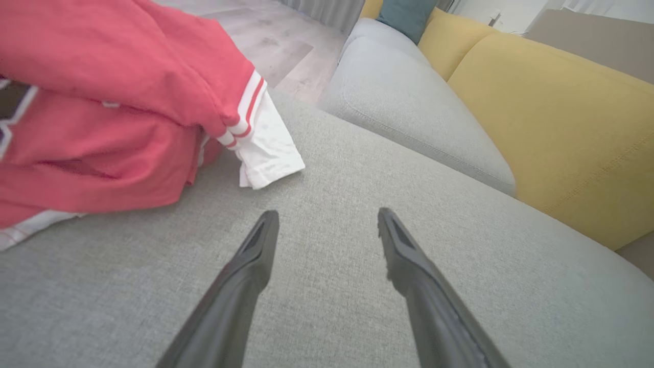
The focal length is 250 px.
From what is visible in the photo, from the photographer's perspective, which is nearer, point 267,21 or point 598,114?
point 598,114

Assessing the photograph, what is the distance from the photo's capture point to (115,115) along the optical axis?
13.2 cm

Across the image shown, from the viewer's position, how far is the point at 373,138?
0.403m

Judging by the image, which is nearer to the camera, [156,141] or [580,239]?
[156,141]

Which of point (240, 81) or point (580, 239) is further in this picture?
point (580, 239)

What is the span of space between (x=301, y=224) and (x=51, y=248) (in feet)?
0.524

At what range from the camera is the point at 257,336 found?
0.488ft

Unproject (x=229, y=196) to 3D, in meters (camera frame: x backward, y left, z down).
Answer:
(-0.208, 0.081, 0.001)

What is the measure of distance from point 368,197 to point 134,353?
0.220 meters

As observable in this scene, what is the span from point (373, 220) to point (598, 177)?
64.5 centimetres

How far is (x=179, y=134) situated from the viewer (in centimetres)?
15.4

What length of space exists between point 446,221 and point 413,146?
0.342 m

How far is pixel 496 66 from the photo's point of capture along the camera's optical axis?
1.028 meters

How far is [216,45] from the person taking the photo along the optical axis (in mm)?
195

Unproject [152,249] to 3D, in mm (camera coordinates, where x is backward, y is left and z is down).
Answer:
(-159, 113, 35)

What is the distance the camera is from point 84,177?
0.132 meters

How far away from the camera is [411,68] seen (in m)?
0.999

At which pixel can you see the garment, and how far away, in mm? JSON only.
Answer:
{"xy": [101, 113], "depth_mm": 128}
